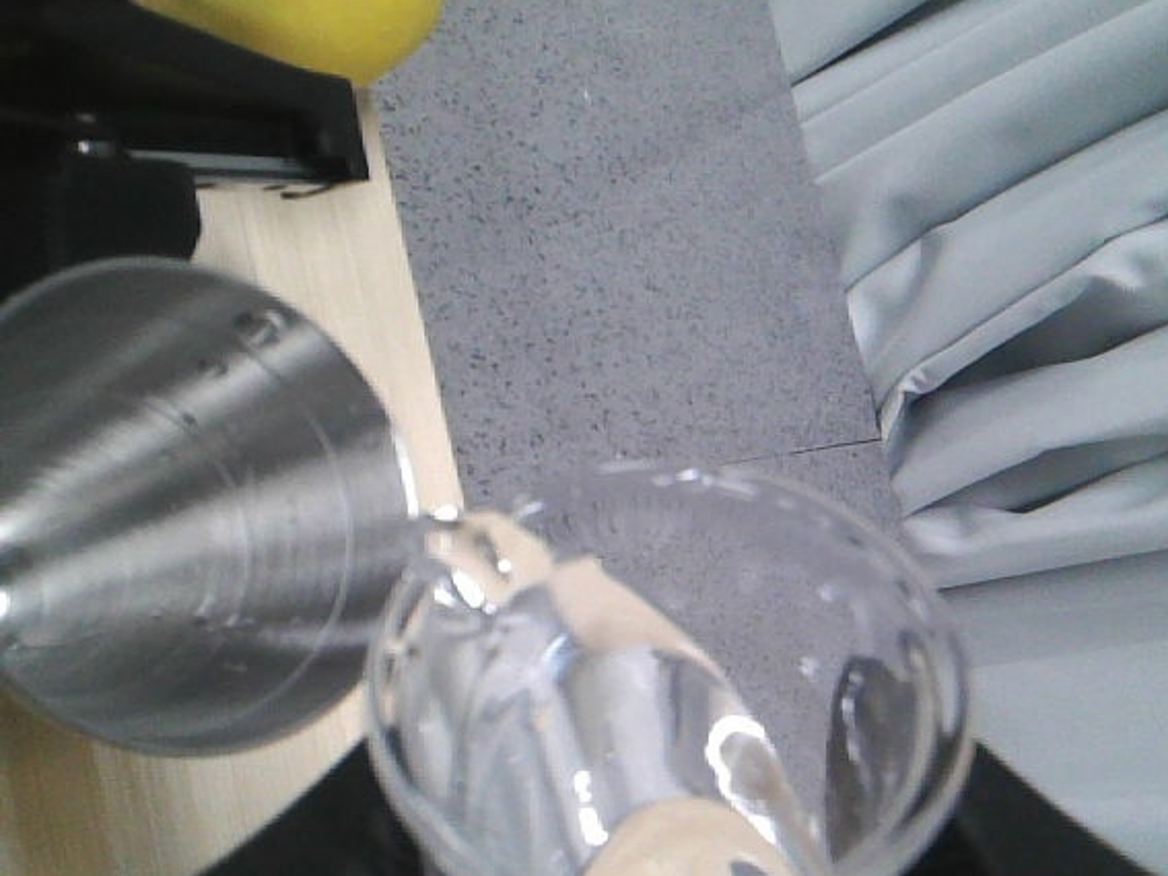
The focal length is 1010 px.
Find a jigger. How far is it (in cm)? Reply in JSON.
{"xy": [209, 503], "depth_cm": 11.0}
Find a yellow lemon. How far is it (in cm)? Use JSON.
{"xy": [345, 31], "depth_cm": 21.2}
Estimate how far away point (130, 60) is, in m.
0.135
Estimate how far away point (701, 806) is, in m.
0.126
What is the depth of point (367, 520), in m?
0.111
